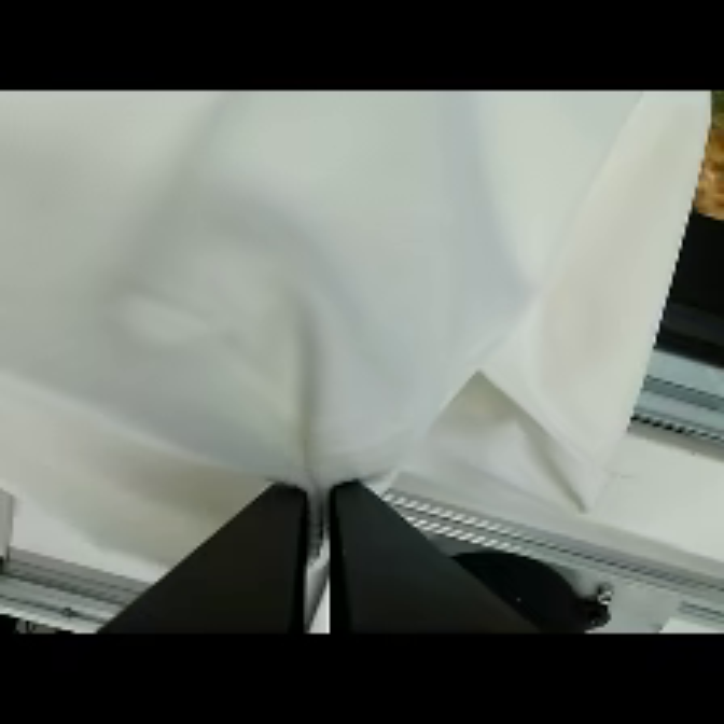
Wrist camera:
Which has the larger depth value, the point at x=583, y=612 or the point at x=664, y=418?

point at x=583, y=612

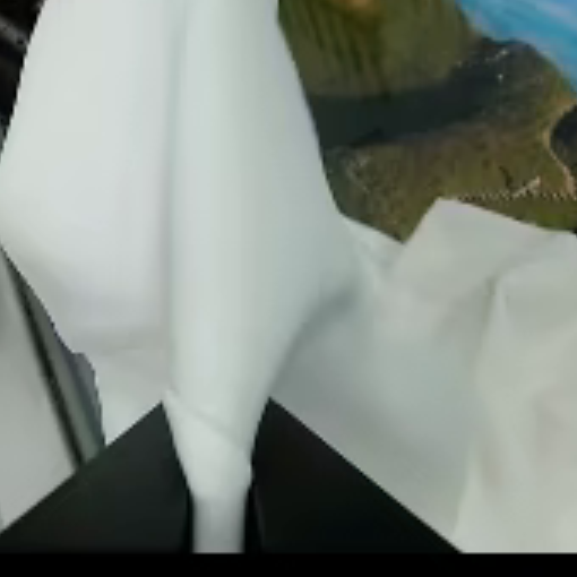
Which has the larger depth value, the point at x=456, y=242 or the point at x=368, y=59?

point at x=368, y=59

